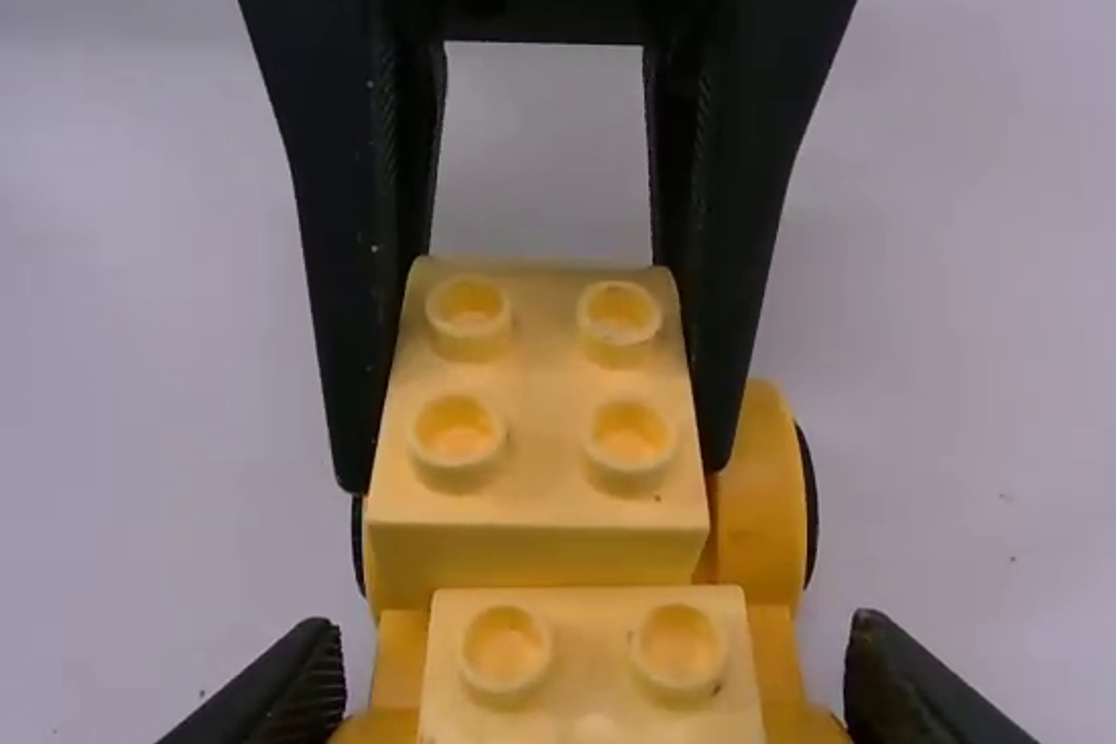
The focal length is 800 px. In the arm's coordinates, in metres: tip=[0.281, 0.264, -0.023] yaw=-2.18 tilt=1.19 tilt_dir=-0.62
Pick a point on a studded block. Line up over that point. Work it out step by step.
Studded block: pixel (590, 688)
Spot straight below the gripper: (591, 663)
Gap right in the image ≈ -0.001 m
Gap up in the image ≈ -0.011 m
Image right, in the arm's axes = (cos(yaw), sin(yaw)) = (cos(-2.18), sin(-2.18)) = (-0.572, -0.820)
Image up, in the arm's axes = (-sin(yaw), cos(yaw)) = (0.820, -0.572)
Move = gap right * image right + gap up * image up = -0.001 * (-0.572, -0.820) + (-0.011) * (0.820, -0.572) = (-0.008, 0.007) m
New position = tip + move = (0.281, 0.264) + (-0.008, 0.007) = (0.273, 0.271) m
Distance to move = sqrt((-0.008)^2 + 0.007^2) = 0.011 m
Lined up before moving (within 0.02 m)? 0.011 < 0.02, so yes
